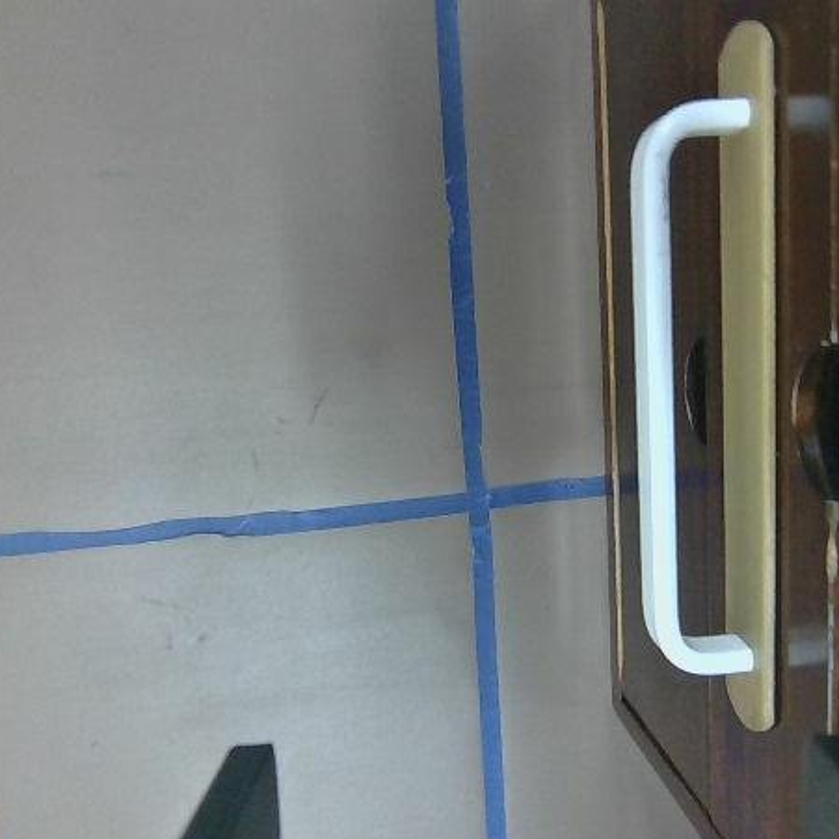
**The pale handle near (657,399) within 32 centimeters of the fingers' ends?**
Yes.

